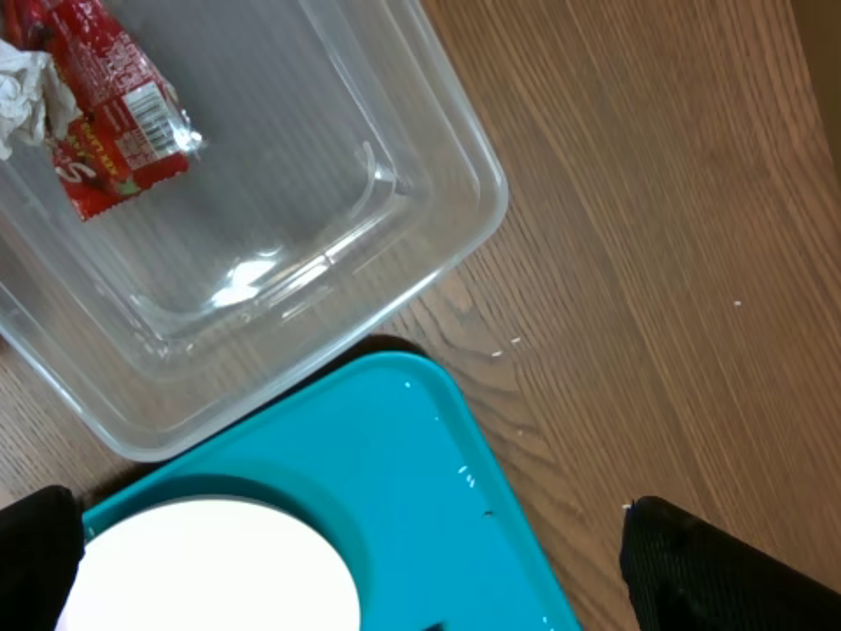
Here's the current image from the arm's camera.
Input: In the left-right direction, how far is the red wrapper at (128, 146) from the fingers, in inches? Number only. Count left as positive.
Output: 4.1
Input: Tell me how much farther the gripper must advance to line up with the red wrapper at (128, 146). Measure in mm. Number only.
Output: 198
